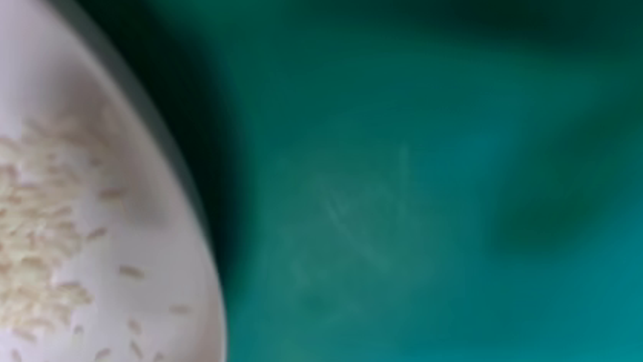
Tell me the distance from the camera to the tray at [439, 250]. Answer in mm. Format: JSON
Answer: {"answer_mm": 106}
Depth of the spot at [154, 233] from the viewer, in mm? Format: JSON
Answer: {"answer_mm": 105}
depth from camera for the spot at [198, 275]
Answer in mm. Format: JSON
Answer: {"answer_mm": 110}
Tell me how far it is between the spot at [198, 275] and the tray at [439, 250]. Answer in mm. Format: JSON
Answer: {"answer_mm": 53}
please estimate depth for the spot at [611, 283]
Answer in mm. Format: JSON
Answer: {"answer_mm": 105}
